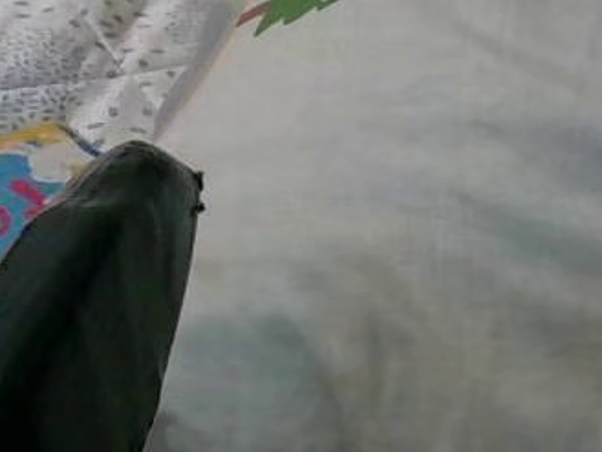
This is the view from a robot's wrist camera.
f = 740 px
<question>How far away from the viewer does point <473, 32> sit?</question>
<answer>22.4 centimeters</answer>
<question>Please tell me the depth of point <328, 134> as seen from the camera.</question>
<answer>21.9 centimeters</answer>
<question>What's the z-distance of point <147, 328> from the camera?</question>
<answer>8.5 centimeters</answer>
<question>How far away from the viewer does point <288, 207> sit?</question>
<answer>21.3 centimeters</answer>
<question>What's the range from the camera to point <19, 21>?</question>
<answer>46.8 centimeters</answer>
<question>Range to point <81, 313>?</question>
<answer>6.8 centimeters</answer>
